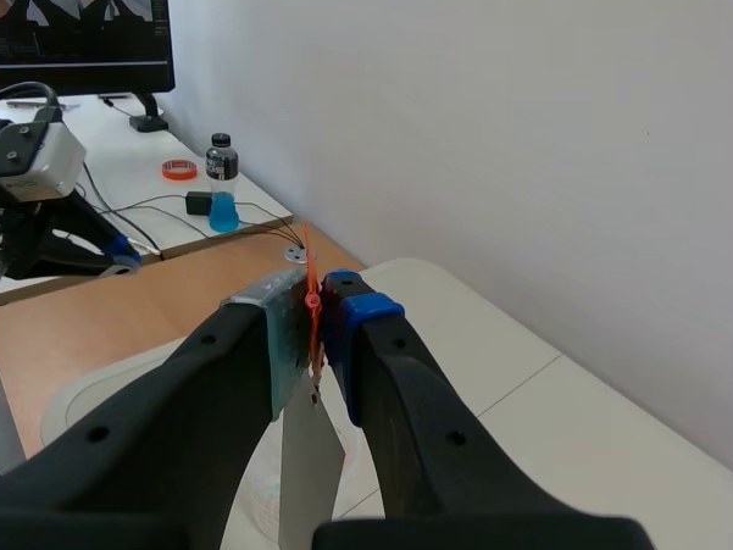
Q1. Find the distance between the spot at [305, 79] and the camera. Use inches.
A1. 41.7 inches

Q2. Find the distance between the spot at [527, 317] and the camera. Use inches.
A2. 31.6 inches

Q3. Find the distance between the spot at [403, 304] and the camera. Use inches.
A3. 25.9 inches

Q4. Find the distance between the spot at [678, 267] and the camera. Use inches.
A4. 23.5 inches

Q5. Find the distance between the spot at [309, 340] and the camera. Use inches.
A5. 5.1 inches

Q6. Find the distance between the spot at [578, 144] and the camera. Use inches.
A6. 25.4 inches

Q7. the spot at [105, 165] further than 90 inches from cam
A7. no

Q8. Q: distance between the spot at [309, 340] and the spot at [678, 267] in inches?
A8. 24.5 inches

